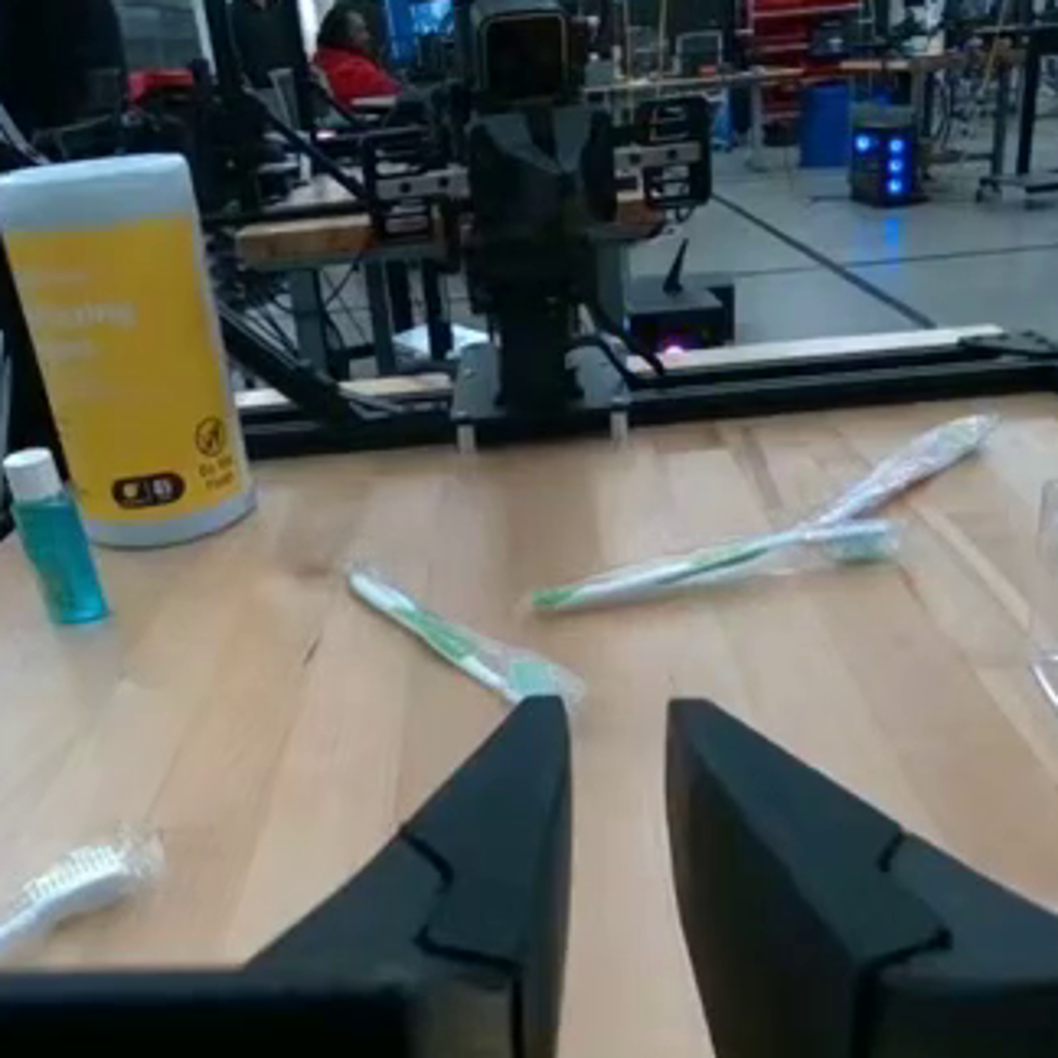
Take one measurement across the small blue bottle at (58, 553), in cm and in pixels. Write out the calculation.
Actual size: about 9.2 cm
Edges: (25, 453), (82, 623)
Apparent size = sqrt((82 - 25)^2 + (623 - 453)^2) = 179 px
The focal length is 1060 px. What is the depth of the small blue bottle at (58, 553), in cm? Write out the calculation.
Depth = focal length * actual size / apparent size = 1060 * 9.2 / 179 = 54.5 cm
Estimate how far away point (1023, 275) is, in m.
4.66
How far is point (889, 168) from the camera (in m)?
5.99
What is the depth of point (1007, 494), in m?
0.59
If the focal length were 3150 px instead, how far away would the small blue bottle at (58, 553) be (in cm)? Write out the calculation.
Depth = focal length * actual size / apparent size = 3150 * 9.2 / 179 = 161.9 cm
